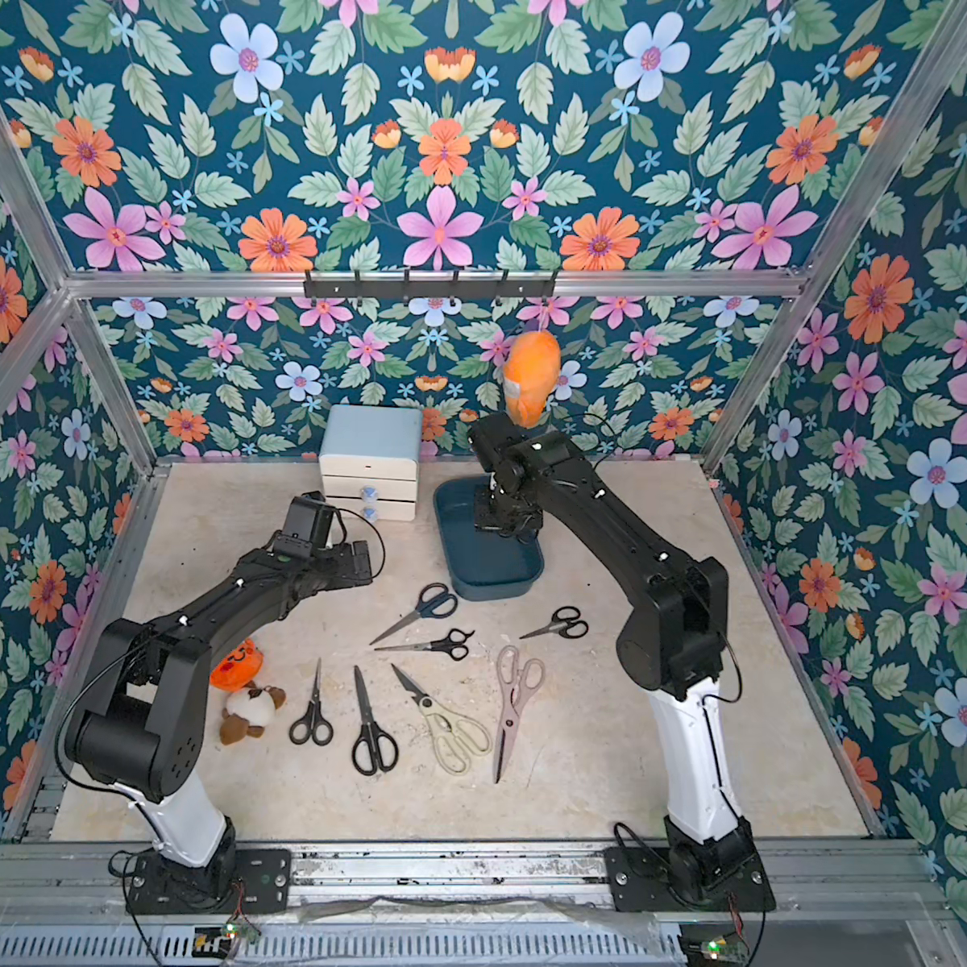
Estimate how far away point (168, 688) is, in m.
0.473
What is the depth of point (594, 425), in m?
1.212
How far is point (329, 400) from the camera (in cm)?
115.4
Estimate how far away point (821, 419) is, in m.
0.953
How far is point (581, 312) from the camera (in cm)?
101.3
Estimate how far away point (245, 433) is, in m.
1.215
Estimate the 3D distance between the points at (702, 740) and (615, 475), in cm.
69.1
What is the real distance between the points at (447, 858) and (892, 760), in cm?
63.7
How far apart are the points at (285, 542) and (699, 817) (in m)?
0.562
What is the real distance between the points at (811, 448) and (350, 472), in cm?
77.3
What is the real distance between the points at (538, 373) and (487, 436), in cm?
27.4
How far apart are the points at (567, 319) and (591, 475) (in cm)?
47.3
